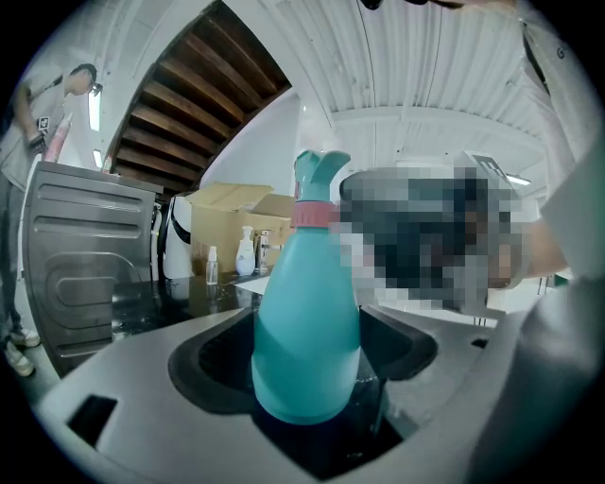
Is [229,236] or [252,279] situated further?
[229,236]

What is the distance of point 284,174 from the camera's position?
49.64 inches

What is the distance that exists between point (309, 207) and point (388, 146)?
3115 mm

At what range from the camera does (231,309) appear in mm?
234

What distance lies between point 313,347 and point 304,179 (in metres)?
0.095

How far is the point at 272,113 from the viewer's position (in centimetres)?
135.6

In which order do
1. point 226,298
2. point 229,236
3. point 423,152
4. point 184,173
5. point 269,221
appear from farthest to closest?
1. point 423,152
2. point 184,173
3. point 269,221
4. point 229,236
5. point 226,298

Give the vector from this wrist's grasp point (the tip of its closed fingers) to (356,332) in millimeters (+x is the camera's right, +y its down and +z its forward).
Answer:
(22, 0, -39)

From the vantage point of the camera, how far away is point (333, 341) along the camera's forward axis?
0.063 m

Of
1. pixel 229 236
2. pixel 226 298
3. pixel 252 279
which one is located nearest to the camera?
pixel 226 298

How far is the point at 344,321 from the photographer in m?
0.068

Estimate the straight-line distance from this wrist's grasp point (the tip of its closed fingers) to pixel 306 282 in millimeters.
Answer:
51

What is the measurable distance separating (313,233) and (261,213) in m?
1.156

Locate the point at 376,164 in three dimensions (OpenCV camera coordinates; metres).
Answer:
(1.644, -1.726, 2.833)

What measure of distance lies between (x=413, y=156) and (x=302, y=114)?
2.381 m

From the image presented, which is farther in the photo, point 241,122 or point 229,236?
point 241,122

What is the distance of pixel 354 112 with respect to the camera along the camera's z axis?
5.011 ft

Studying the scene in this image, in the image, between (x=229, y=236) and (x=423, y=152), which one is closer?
(x=229, y=236)

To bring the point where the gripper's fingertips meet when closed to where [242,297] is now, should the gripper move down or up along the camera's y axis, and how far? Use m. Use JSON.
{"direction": "down", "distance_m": 0.076}

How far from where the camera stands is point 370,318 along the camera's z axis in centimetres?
6.7

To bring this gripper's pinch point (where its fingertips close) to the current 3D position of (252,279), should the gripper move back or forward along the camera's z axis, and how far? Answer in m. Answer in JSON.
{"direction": "forward", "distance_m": 0.352}

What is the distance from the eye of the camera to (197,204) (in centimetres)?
63.8

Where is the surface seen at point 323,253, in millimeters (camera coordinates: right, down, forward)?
(10, 7, 77)

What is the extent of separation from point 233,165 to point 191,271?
1374 millimetres

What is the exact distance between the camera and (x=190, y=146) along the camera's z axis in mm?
1284

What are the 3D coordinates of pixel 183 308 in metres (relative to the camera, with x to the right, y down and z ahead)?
(-0.214, 0.121, 0.194)

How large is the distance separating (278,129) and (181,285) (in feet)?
5.467
